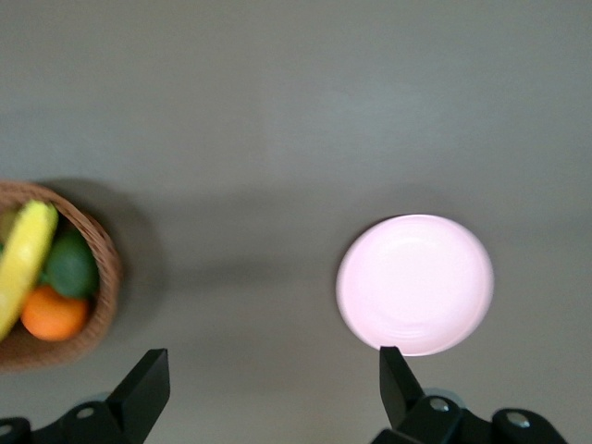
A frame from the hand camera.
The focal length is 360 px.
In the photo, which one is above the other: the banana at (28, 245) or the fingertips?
the banana at (28, 245)
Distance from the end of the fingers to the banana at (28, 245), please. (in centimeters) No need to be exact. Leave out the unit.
39
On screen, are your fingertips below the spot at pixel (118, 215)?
yes
